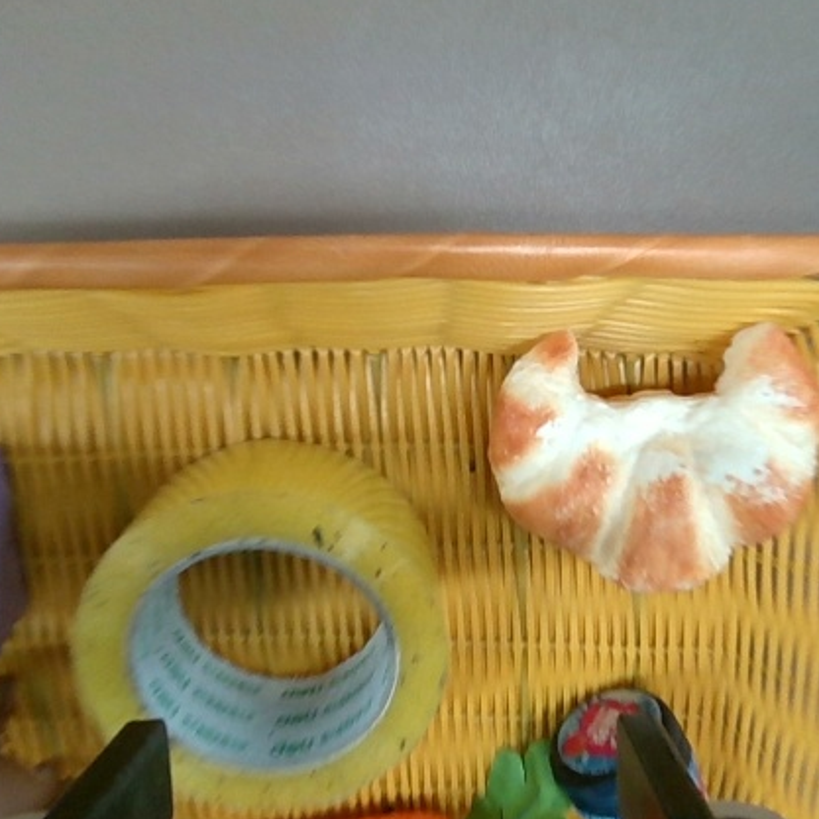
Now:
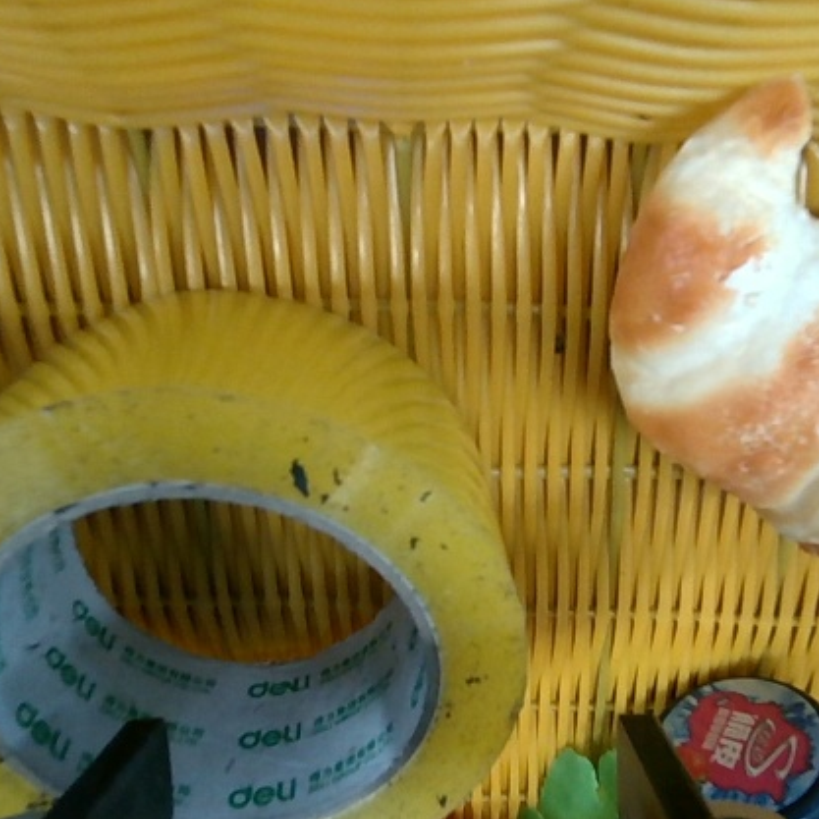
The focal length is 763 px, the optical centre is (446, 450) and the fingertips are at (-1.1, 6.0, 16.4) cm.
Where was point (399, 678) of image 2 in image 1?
[377, 672]
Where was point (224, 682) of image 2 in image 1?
[266, 689]
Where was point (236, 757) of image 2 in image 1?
[275, 729]
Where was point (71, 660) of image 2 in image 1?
[175, 664]
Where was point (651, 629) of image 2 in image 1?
[552, 655]
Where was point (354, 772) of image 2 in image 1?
[348, 730]
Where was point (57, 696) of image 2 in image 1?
[170, 682]
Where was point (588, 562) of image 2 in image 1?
[504, 607]
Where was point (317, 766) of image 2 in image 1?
[326, 731]
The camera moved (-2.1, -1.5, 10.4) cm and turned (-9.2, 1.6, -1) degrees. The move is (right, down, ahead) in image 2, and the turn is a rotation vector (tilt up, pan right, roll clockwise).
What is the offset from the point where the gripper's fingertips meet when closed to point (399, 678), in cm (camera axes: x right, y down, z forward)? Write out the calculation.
In image 1: (377, 672)
Lens distortion: small
Corrected for the turn = (377, 672) rotated by (9.2, -1.6, 1) degrees = (355, 543)
Shift in y = 543 - 678 = -135 px
Pixels from centre = 543 - 450 = 93 px
Depth = (focal length × move down - pixels from centre × move ahead) / shift = (763 × (-1.5) - 93 × 10.4) / (-135) = (-1144.5 - 967.2) / (-135) = -2111.7 / (-135) = 15.6 cm
Right of the camera = (x - centre x) × depth / focal length = (399 - 446) × 15.6 / 763 = -1.0 cm
Down from the camera = (y - centre y) × depth / focal length = (678 - 450) × 15.6 / 763 = 4.7 cm
From the fingertips = (right, down, depth) - fingertips = (-1.0, 4.7, 15.6) - (-1.1, 6.0, 16.4) = (0.1, -1.3, -0.8) cm
Between the fingers? maybe
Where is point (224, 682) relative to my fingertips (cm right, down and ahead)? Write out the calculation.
In image 1: (266, 689)
Lens distortion: small
Corrected for the turn = (266, 689) rotated by (9.2, -1.6, 1) degrees = (247, 558)
Shift in y = 558 - 682 = -124 px
Pixels from centre = 558 - 450 = 108 px
Depth = (focal length × move down - pixels from centre × move ahead) / shift = (763 × (-1.5) - 108 × 10.4) / (-124) = (-1144.5 - 1123.2) / (-124) = -2267.7 / (-124) = 18.3 cm
Right of the camera = (x - centre x) × depth / focal length = (224 - 446) × 18.3 / 763 = -5.3 cm
Down from the camera = (y - centre y) × depth / focal length = (682 - 450) × 18.3 / 763 = 5.6 cm
From the fingertips = (right, down, depth) - fingertips = (-5.3, 5.6, 18.3) - (-1.1, 6.0, 16.4) = (-4.2, -0.4, 1.9) cm
Between the fingers? no
